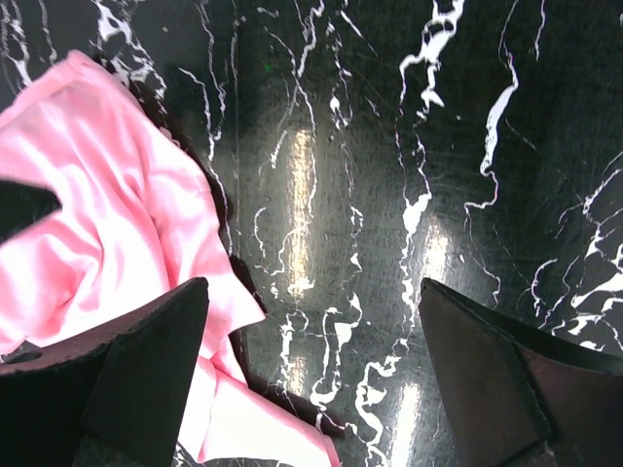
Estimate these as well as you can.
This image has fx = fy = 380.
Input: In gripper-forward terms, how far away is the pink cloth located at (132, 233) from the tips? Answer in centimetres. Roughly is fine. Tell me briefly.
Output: Roughly 10 cm.
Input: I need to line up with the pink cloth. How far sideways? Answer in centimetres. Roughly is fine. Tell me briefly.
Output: Estimate: 13 cm left.
